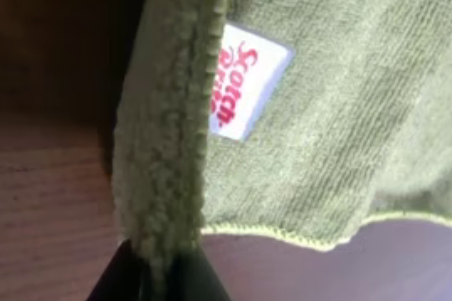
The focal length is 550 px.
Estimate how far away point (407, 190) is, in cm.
21.7
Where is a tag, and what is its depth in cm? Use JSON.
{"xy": [254, 58], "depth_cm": 12.5}
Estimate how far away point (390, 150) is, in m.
0.181
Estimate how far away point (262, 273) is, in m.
0.200
